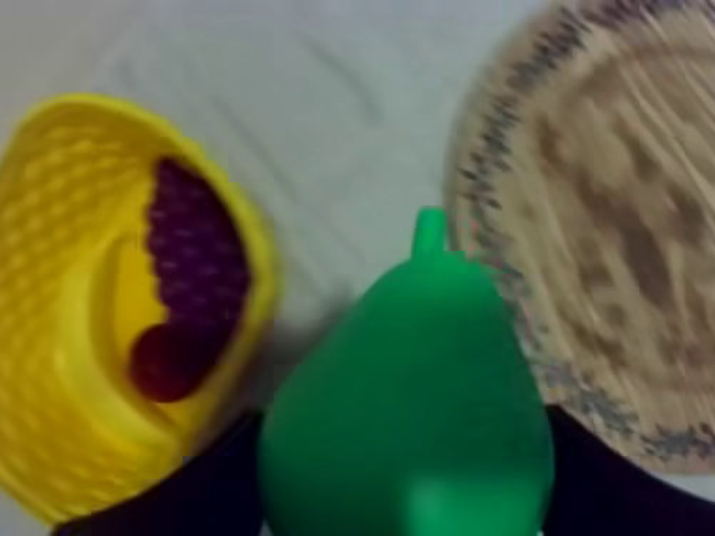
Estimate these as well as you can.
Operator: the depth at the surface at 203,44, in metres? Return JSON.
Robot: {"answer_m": 0.364}
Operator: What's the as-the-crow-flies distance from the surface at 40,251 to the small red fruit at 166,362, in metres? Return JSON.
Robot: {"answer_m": 0.122}
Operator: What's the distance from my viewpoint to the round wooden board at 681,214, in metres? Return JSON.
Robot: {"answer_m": 0.296}
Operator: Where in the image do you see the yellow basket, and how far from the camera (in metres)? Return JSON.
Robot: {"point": [24, 314], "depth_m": 0.331}
